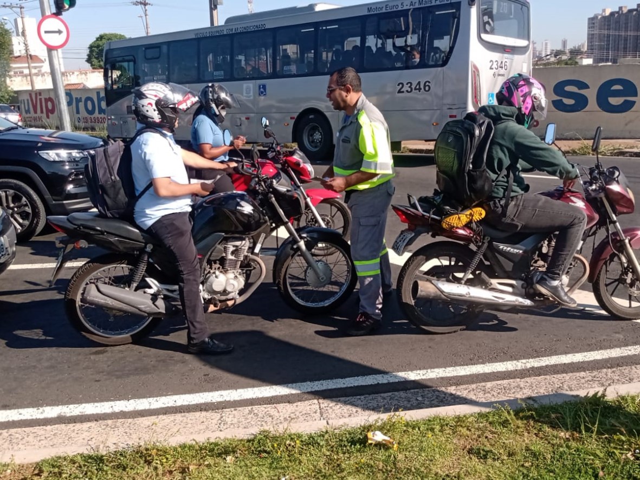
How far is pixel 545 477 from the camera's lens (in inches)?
110

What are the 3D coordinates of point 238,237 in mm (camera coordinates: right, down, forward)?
(-600, -22, 4684)

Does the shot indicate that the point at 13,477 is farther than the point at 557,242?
No

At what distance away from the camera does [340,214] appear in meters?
7.82

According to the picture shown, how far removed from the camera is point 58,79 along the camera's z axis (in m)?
12.0

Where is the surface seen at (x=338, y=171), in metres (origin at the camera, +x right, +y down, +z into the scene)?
(0.14, -0.50, 4.62)

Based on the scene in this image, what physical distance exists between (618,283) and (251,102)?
13.7 m

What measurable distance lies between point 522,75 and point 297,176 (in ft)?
8.27

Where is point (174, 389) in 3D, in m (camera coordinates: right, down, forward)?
(-0.90, 0.93, 3.94)

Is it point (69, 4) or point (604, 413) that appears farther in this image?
point (69, 4)

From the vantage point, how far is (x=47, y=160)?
7.73 m

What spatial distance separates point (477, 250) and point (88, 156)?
5.47m

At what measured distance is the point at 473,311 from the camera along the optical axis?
4.68m

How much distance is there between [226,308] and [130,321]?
76 centimetres

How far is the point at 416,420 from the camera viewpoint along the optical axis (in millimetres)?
3295

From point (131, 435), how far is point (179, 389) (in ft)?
2.12

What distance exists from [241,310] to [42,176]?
12.6ft

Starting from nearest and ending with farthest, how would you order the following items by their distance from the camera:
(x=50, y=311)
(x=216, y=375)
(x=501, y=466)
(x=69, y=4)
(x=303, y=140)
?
(x=501, y=466) → (x=216, y=375) → (x=50, y=311) → (x=69, y=4) → (x=303, y=140)

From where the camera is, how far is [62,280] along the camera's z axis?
6.17m

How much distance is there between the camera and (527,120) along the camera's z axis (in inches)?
171

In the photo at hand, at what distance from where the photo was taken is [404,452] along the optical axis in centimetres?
299

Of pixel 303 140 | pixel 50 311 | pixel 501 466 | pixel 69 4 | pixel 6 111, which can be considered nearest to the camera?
pixel 501 466

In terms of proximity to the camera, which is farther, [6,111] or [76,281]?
[6,111]
